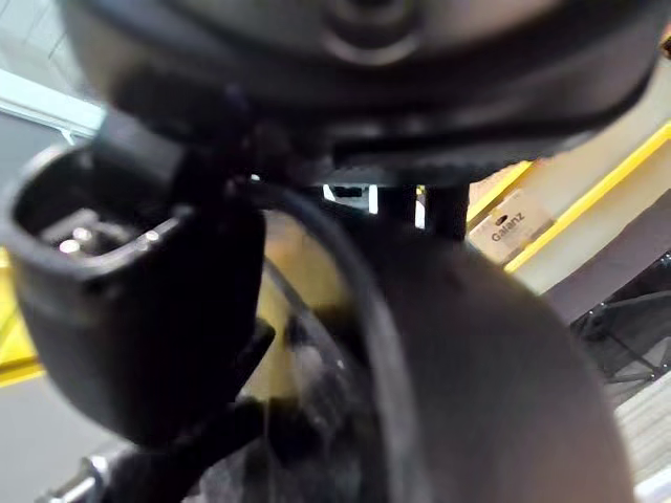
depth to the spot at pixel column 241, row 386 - 8.0 centimetres
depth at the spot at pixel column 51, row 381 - 6.0 centimetres
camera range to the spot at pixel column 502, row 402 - 5.0 centimetres
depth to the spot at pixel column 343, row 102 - 4.7 centimetres
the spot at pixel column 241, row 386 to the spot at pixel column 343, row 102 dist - 6.9 centimetres
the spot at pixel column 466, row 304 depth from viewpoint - 6.1 centimetres
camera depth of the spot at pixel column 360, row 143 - 5.4 centimetres
